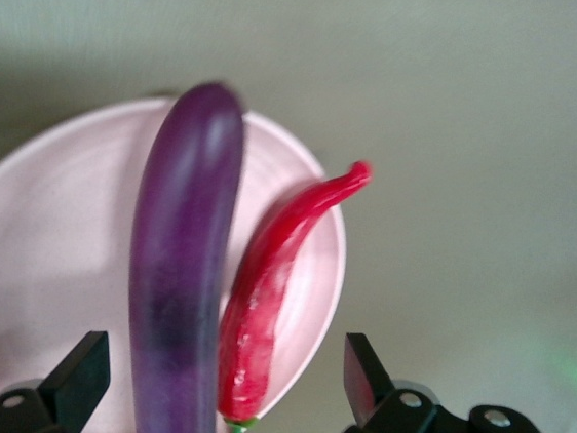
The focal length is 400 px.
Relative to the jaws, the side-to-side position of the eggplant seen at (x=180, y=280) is 2 centimeters left.
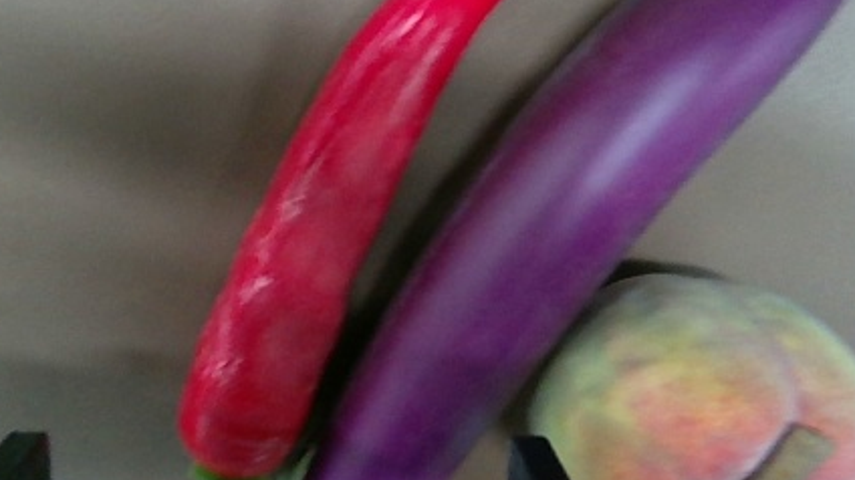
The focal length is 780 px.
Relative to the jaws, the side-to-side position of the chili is 2 centimeters right.
